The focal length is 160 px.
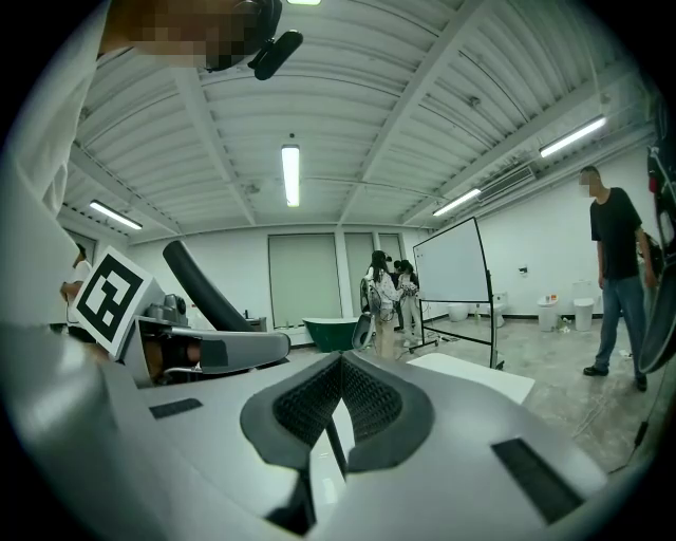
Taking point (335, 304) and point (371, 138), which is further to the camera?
point (335, 304)

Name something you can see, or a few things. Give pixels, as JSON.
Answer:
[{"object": "handle", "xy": [205, 285]}]

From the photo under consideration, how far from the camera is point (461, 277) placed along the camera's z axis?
1881mm

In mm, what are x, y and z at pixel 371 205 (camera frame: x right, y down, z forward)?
(851, -1692, 4030)

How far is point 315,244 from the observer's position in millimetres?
4521

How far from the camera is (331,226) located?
462.5 cm

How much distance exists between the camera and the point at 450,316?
14.058 feet

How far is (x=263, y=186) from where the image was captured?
276.5 cm

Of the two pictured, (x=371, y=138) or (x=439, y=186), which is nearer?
(x=371, y=138)

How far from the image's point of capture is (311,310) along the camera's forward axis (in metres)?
4.301

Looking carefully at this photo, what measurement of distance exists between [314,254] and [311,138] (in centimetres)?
296.2

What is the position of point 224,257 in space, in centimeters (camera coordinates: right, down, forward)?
(-317.6, -32.8, 386.0)

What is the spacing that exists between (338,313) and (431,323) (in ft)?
9.387

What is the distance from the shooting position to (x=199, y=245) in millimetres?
3719

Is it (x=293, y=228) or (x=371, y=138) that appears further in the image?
(x=293, y=228)

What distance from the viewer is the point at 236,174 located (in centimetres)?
229.4

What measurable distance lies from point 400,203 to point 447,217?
2280 millimetres

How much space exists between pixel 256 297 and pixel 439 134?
526.8 centimetres
